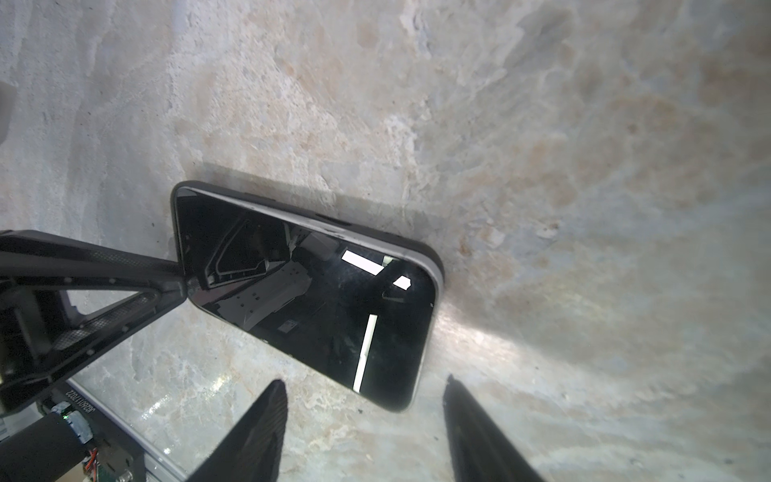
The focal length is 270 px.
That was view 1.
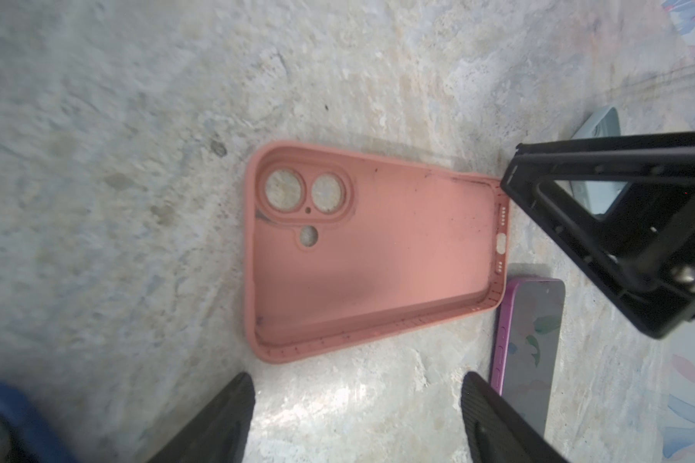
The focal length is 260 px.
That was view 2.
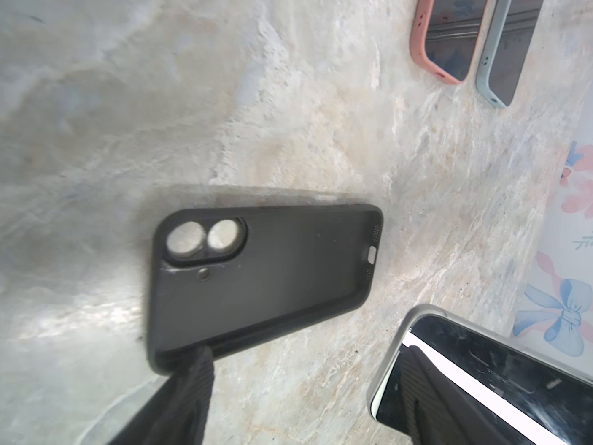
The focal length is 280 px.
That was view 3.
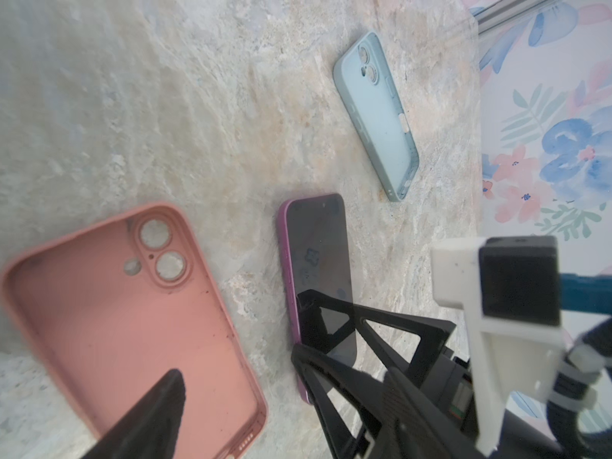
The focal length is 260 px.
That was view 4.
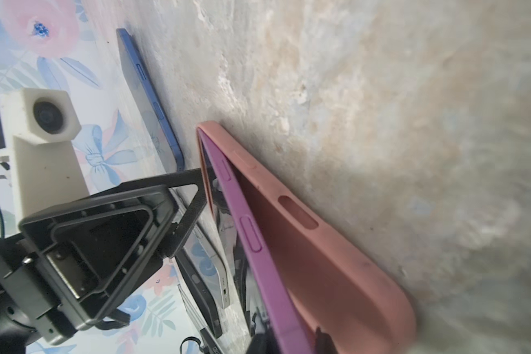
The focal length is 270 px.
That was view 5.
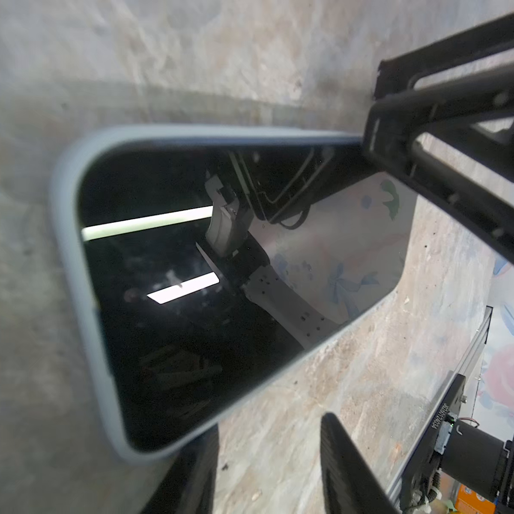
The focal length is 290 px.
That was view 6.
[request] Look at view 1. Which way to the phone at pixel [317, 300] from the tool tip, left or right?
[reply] left
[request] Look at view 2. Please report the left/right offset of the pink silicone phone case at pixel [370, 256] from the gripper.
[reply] right: 8 millimeters
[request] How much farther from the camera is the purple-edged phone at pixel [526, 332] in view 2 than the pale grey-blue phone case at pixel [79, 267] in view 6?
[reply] 122 millimeters
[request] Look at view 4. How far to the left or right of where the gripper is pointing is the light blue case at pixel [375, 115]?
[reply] right: 97 millimeters
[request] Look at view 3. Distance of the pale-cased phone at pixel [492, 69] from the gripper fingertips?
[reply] approx. 282 millimeters
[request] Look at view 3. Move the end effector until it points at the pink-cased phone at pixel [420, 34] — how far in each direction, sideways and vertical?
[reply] right: 77 millimeters / up: 94 millimeters
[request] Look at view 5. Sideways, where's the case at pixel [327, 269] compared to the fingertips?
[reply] right: 13 millimeters
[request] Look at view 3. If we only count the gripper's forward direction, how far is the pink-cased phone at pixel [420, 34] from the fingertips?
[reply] approx. 149 millimeters
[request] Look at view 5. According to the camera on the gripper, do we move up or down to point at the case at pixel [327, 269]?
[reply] up
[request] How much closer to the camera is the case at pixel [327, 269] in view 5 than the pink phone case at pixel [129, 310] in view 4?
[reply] 35 millimeters
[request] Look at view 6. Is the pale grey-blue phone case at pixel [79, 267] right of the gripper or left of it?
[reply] left
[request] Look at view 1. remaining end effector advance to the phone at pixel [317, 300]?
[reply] approx. 43 millimeters
